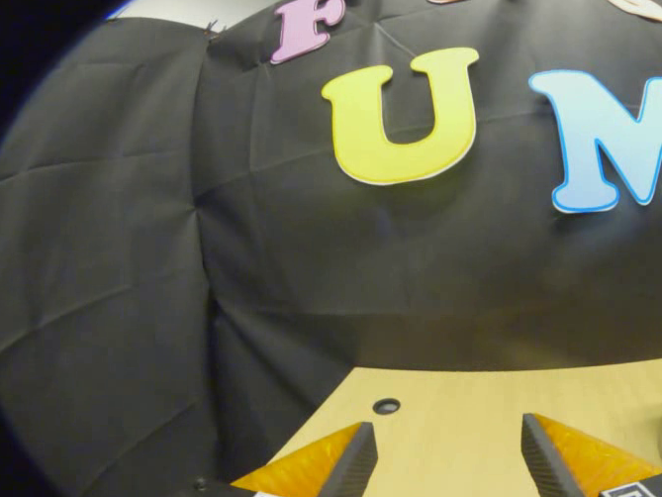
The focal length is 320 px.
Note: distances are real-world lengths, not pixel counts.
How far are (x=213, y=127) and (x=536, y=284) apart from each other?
3.314 ft

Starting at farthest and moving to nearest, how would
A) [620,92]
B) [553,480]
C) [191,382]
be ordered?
[191,382], [620,92], [553,480]

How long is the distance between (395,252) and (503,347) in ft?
1.030

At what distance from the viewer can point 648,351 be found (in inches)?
14.25

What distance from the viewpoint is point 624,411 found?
0.939ft

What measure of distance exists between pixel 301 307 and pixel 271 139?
481 mm

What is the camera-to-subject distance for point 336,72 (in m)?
0.655

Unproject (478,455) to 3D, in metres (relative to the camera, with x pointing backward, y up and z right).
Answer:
(-0.343, -0.357, 0.195)

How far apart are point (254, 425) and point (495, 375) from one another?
2.649ft

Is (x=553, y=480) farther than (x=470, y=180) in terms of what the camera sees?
No

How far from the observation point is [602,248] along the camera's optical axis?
413mm

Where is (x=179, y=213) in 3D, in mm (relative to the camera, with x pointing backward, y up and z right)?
(-874, 127, -465)

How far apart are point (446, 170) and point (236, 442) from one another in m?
1.050

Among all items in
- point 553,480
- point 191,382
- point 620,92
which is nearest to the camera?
point 553,480

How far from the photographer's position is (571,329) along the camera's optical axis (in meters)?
0.459

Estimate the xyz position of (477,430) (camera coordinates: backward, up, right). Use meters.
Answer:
(-0.405, -0.346, 0.221)

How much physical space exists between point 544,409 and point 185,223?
1.034 meters

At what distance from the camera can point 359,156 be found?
0.633m

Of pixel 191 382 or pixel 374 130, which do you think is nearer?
pixel 374 130

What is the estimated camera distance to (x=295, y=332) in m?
0.804

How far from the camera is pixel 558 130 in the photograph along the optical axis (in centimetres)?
43.1

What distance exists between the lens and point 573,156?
416 mm

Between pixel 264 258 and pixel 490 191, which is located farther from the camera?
pixel 264 258
